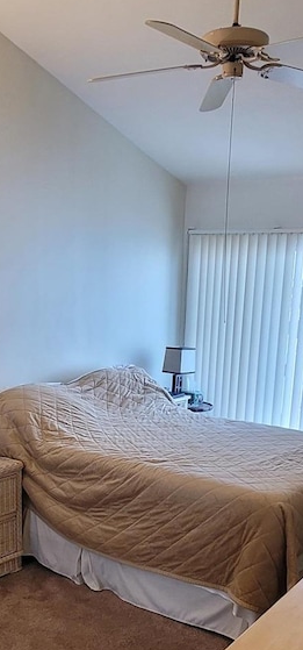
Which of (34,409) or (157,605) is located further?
(34,409)

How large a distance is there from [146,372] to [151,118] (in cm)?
170

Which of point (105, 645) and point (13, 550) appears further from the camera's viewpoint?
point (13, 550)

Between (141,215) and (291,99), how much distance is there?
153 centimetres

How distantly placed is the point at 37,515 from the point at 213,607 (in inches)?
42.0

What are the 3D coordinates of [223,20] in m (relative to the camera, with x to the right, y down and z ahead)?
(0.31, -1.31, 3.36)

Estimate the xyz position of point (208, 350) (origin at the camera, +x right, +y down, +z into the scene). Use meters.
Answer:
(0.46, 0.25, 5.57)

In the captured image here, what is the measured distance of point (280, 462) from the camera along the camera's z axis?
3313 millimetres

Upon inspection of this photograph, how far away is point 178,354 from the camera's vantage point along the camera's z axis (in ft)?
17.0

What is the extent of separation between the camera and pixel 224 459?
333 centimetres

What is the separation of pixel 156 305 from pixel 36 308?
1.41m

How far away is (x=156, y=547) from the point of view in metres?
2.87

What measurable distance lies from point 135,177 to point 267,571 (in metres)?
3.26

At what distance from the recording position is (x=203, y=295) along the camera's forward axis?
562 centimetres

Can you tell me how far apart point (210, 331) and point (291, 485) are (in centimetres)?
277

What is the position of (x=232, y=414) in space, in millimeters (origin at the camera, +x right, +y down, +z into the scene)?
(645, 741, 5380)

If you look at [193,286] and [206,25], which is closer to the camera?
[206,25]

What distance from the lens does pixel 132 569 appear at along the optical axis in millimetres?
3020

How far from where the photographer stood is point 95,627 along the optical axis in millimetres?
2770

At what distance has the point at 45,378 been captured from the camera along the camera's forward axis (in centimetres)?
430

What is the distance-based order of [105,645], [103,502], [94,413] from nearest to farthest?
[105,645], [103,502], [94,413]

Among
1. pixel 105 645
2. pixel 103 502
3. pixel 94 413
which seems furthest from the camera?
pixel 94 413

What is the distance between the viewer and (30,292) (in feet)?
13.6
